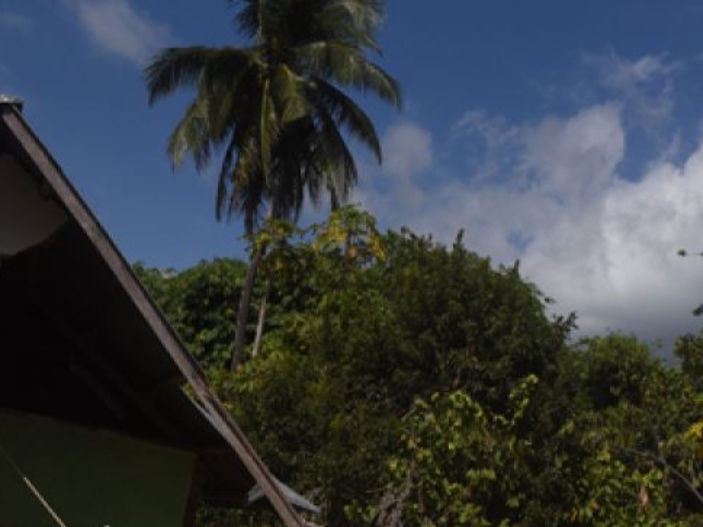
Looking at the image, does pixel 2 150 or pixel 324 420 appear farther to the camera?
pixel 324 420

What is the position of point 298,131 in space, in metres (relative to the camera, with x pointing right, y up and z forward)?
(-1.21, 3.03, 25.00)

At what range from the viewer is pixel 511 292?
59.8ft

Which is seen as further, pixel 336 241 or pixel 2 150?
pixel 336 241

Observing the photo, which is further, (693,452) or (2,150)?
(693,452)

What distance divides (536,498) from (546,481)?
0.35 meters

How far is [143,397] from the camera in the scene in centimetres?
1024

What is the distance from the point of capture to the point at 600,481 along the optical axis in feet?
55.2

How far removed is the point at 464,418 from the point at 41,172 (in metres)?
9.54

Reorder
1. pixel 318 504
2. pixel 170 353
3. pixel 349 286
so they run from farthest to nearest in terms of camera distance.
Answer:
pixel 349 286
pixel 318 504
pixel 170 353

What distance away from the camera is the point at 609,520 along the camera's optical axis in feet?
54.3

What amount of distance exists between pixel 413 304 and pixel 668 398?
4.58 metres

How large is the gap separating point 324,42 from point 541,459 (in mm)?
12085

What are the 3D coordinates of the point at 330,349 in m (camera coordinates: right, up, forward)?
(-0.37, -1.54, 18.56)

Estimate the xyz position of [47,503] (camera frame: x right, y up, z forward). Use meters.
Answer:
(-2.72, -2.15, 9.28)

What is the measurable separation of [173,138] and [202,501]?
14014 mm

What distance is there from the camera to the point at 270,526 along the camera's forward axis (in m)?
17.2

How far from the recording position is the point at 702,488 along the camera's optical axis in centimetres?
1457

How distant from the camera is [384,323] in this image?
18041 mm

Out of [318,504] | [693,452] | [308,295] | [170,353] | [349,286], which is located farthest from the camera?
[308,295]

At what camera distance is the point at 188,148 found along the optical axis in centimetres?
2413

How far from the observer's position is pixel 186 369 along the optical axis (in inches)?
344

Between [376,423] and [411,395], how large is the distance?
3.06 feet
